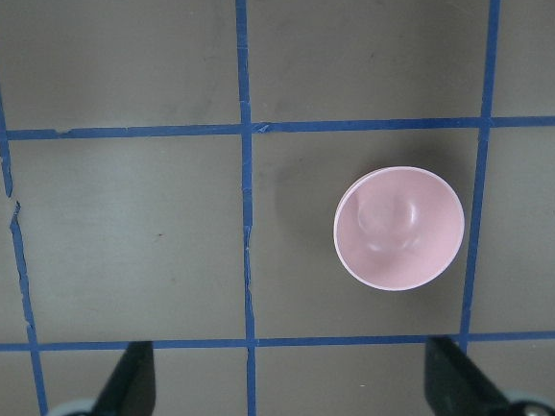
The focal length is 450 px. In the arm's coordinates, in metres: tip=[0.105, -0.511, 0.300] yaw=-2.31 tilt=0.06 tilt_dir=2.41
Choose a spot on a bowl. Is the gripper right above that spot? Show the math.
Bowl: pixel (399, 218)
Where the gripper would land: (267, 196)
Gap right in the image ~ 0.135 m
Gap up in the image ~ -0.026 m
Image right, in the arm's axes = (cos(yaw), sin(yaw)) = (cos(-2.31), sin(-2.31)) = (-0.674, -0.739)
Image up, in the arm's axes = (-sin(yaw), cos(yaw)) = (0.739, -0.674)
Move = gap right * image right + gap up * image up = 0.135 * (-0.674, -0.739) + (-0.026) * (0.739, -0.674) = (-0.110, -0.082) m
New position = tip + move = (0.105, -0.511) + (-0.110, -0.082) = (-0.005, -0.593) m
Distance to move = sqrt((-0.110)**2 + (-0.082)**2) = 0.137 m
Lined up (within 0.02 m)? 0.137 >= 0.02, so no
